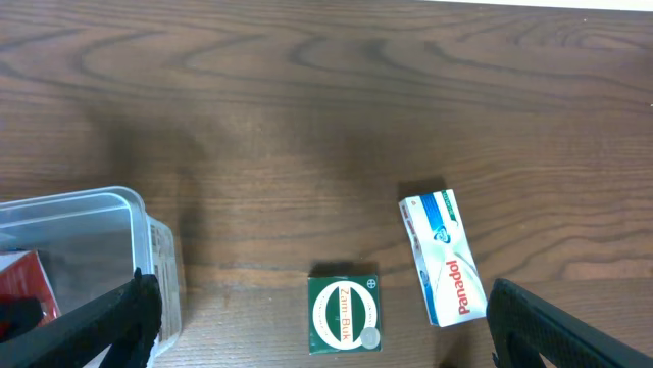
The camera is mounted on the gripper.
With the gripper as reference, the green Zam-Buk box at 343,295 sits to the right.
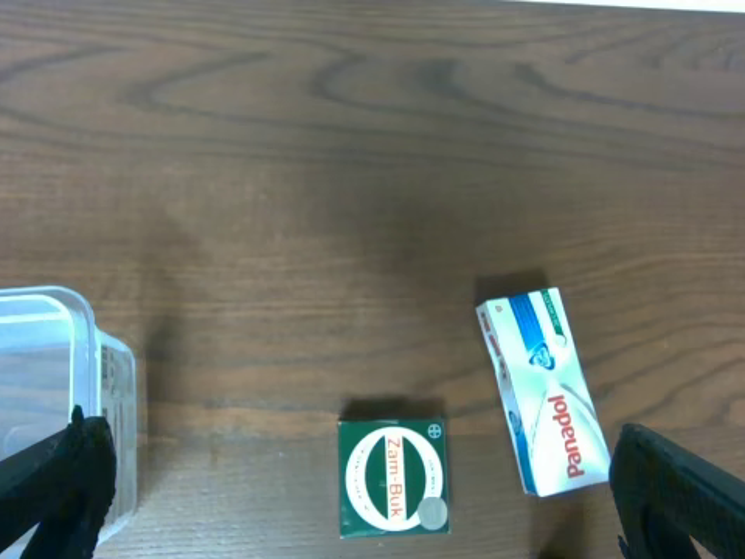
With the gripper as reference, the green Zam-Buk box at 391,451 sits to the right.
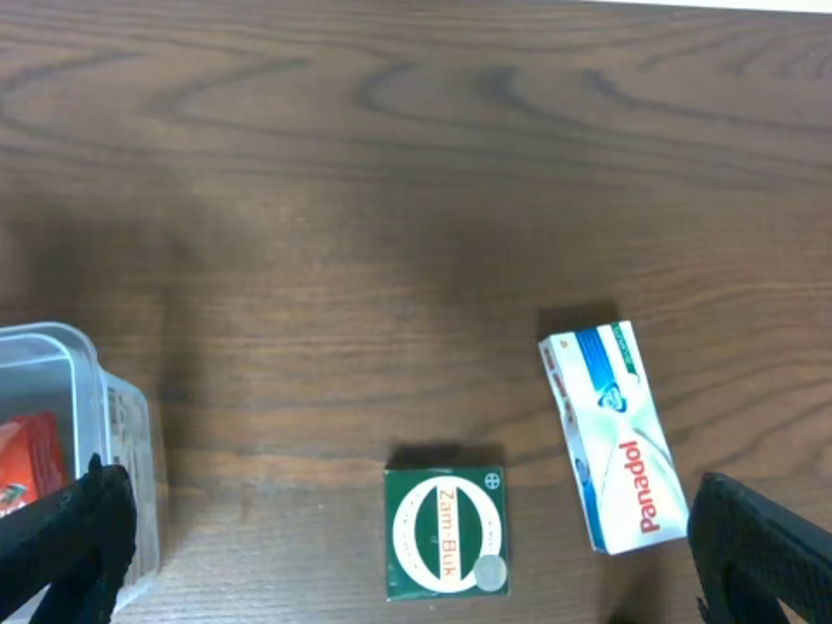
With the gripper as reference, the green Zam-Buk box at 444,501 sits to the right.
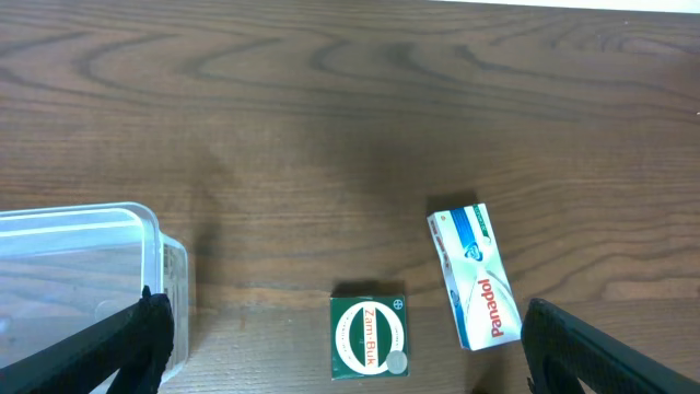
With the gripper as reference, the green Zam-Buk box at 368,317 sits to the right.
